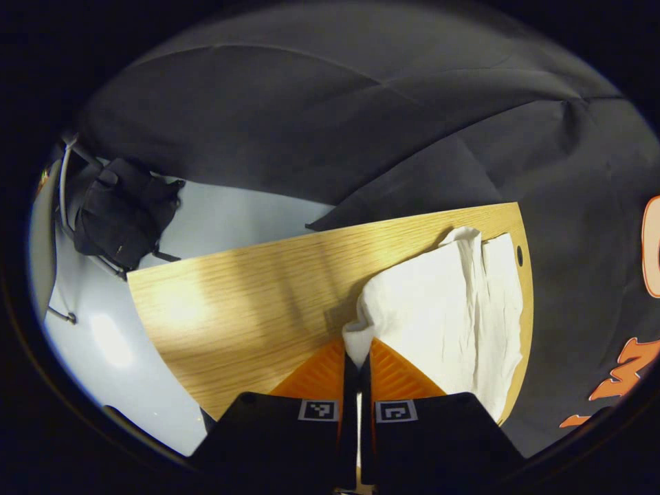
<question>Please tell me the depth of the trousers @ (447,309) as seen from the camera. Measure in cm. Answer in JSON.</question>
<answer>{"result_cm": 19.5}</answer>
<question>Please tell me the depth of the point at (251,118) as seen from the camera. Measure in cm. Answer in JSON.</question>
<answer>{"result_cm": 42.1}</answer>
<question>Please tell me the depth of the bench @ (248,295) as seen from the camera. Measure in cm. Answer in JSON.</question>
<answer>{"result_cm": 12.0}</answer>
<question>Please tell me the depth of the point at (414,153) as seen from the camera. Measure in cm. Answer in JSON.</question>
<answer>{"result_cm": 53.3}</answer>
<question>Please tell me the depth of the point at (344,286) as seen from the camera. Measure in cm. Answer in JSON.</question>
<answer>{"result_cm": 15.2}</answer>
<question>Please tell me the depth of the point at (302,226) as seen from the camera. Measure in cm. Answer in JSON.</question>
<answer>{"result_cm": 96.9}</answer>
